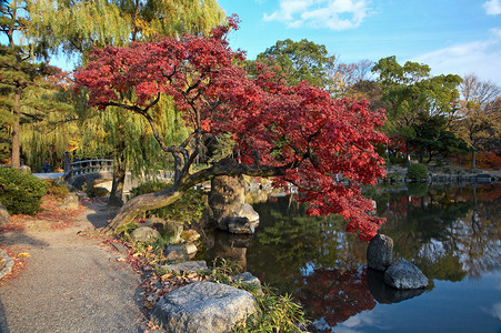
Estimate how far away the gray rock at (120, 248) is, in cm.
585.5
